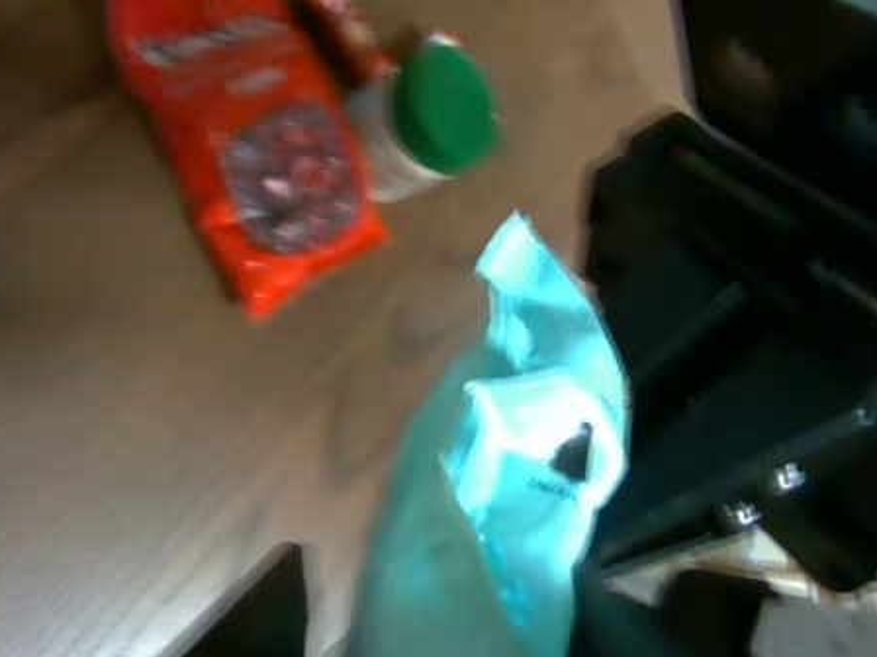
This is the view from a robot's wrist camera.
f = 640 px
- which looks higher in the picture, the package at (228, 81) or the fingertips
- the package at (228, 81)
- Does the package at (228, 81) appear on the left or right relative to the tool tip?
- left
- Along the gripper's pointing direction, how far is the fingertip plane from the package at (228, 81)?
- 25.7 cm
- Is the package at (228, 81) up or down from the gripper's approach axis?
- up
